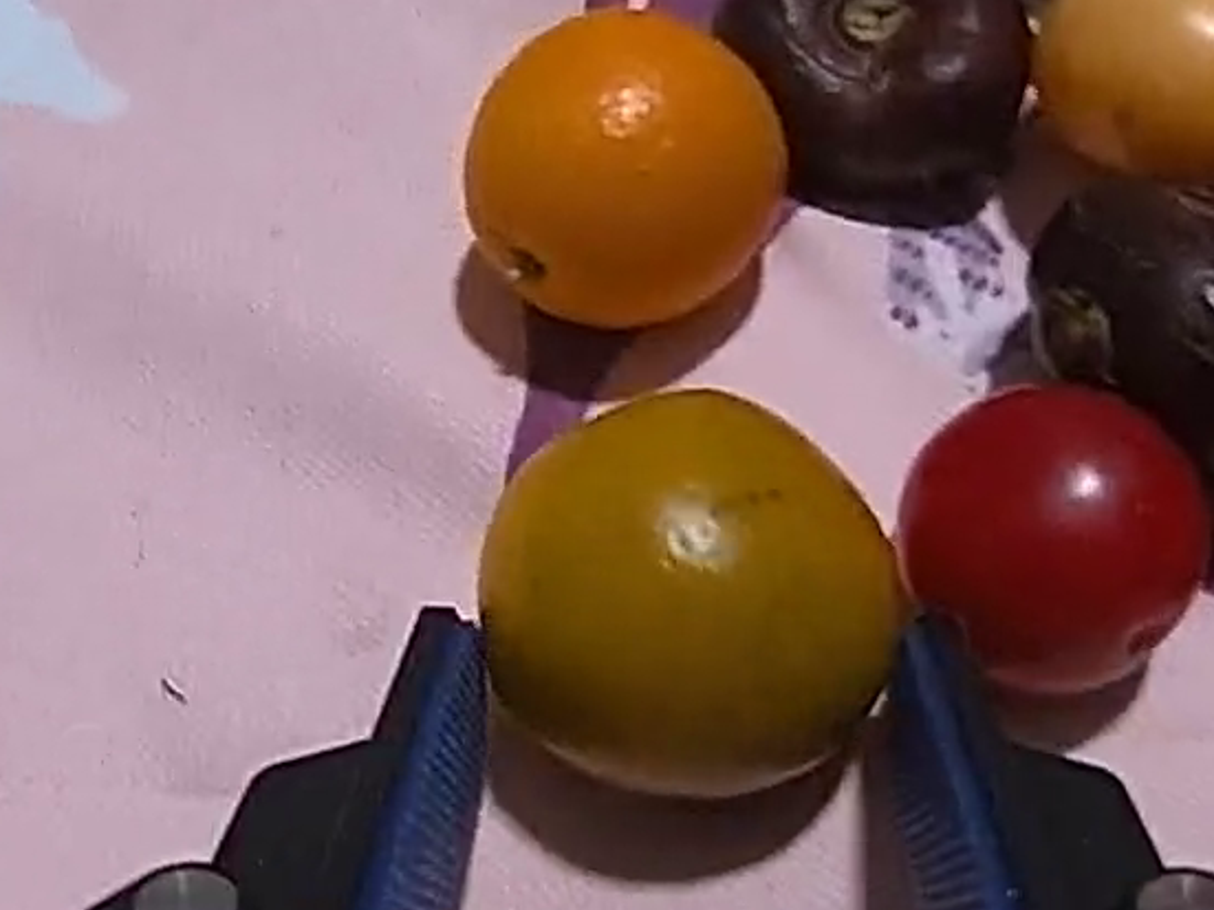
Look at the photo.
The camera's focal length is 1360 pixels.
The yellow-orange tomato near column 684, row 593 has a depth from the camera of 0.105 meters.
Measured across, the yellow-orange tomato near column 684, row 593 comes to 0.036 meters.
